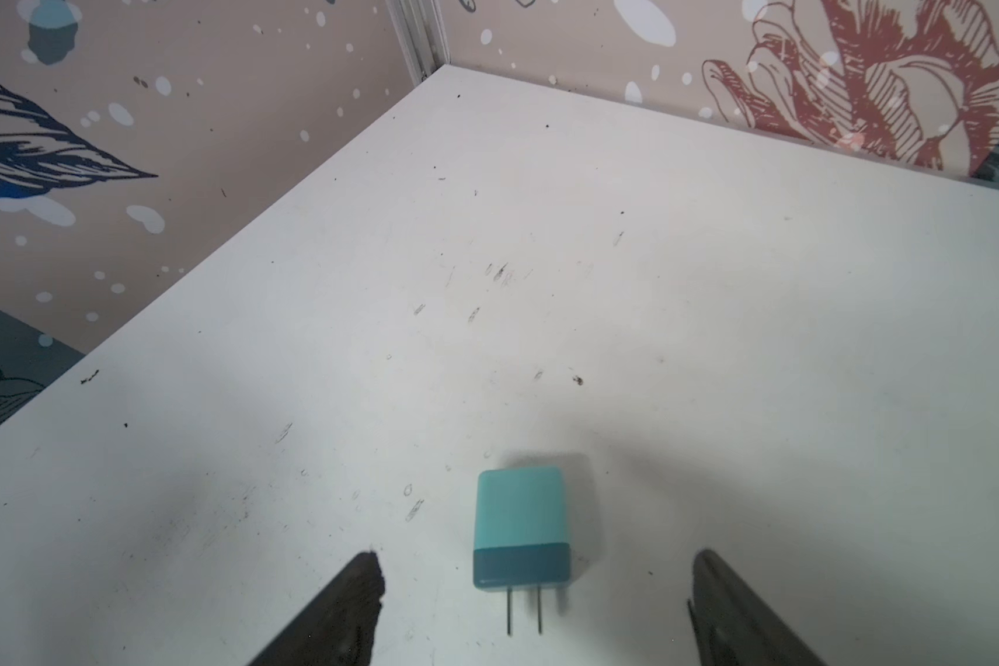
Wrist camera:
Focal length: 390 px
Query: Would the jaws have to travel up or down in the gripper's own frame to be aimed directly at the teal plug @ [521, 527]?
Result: down
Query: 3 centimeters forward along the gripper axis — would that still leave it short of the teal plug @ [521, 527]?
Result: yes
